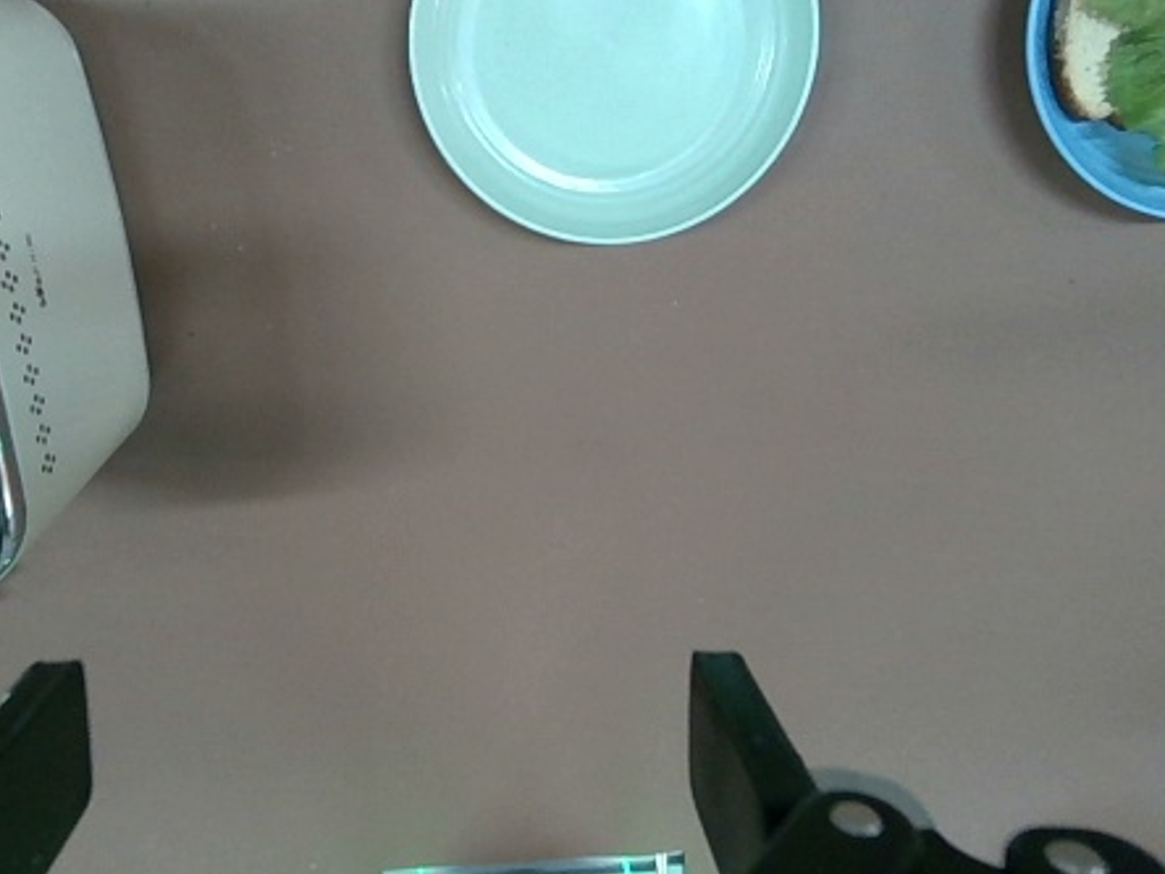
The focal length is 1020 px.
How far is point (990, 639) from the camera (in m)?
0.59
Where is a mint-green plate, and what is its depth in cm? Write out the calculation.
Location: (617, 1)
Endpoints: (410, 34), (817, 34)
Span in pixels = 817 − 410 = 407 px
Actual span ≈ 19.8 cm
Depth = focal length × actual span / span in pixels = 1020 × 19.8 / 407 = 49.6 cm
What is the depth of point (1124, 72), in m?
0.49
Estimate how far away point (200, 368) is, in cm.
56.8
